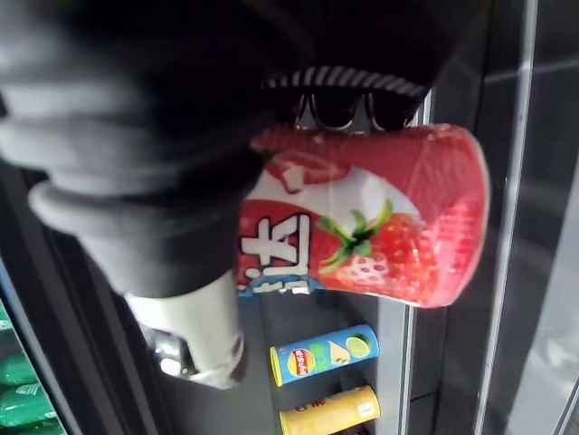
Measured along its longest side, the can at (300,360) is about 0.197 m.
